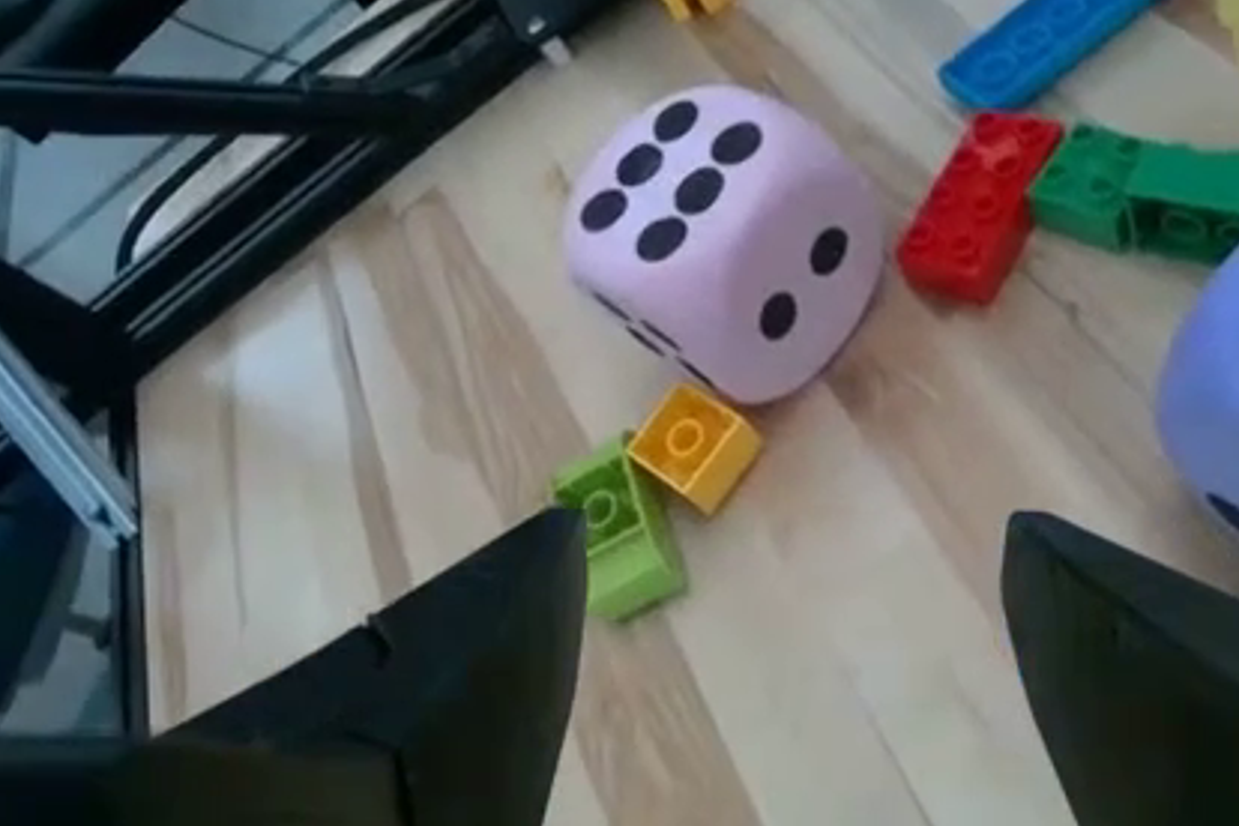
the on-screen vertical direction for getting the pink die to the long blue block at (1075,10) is up
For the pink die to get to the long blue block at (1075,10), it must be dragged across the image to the right.
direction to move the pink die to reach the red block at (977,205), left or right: right
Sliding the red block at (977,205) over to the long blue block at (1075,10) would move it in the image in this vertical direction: up.
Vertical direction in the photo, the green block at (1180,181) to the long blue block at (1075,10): up.
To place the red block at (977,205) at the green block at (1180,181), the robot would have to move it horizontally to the right in the image.
